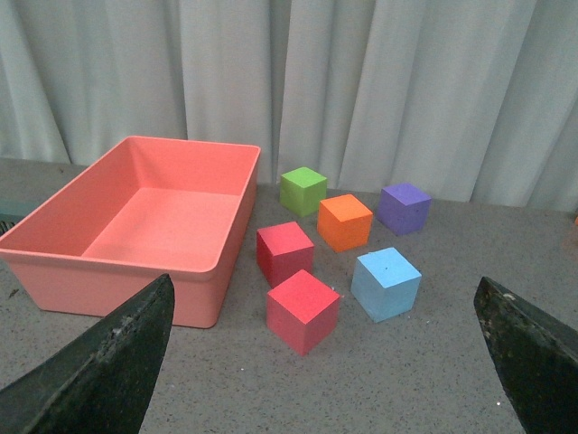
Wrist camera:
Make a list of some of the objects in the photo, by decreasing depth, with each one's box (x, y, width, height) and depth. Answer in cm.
1. pink plastic bin: [0, 137, 260, 191]; 63.5 cm
2. green cube: [280, 167, 47, 50]; 61.8 cm
3. purple cube: [377, 183, 54, 52]; 58.6 cm
4. orange cube: [317, 194, 56, 58]; 53.2 cm
5. red cube: [256, 222, 58, 66]; 46.3 cm
6. light blue cube: [351, 248, 71, 75]; 41.9 cm
7. red cube: [266, 269, 74, 87]; 38.3 cm

